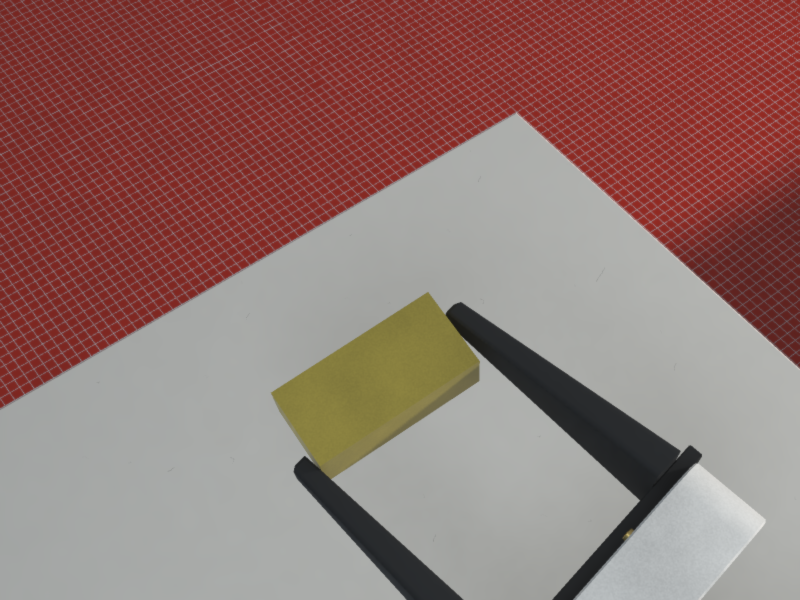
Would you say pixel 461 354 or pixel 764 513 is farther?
pixel 764 513

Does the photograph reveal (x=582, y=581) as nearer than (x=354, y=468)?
Yes

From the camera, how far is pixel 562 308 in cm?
68.0

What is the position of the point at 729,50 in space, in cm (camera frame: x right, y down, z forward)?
(52.9, -40.1, 203.8)

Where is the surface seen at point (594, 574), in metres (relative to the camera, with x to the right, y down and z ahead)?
(0.068, 0.096, 0.442)

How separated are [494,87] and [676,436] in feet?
4.607

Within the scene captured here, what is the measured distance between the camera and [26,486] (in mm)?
614

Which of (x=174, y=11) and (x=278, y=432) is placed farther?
(x=174, y=11)

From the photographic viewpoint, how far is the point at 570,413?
18.13 inches

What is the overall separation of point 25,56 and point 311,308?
1.486m

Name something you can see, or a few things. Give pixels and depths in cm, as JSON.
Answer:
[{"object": "block", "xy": [377, 385], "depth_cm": 46.7}]

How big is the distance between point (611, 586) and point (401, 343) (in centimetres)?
11.7

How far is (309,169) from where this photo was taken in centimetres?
187.8

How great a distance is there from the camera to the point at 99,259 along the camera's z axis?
1.776 metres

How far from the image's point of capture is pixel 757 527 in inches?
17.06

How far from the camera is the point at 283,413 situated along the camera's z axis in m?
0.471

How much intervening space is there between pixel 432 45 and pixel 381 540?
166.4cm

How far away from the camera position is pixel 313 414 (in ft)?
1.524
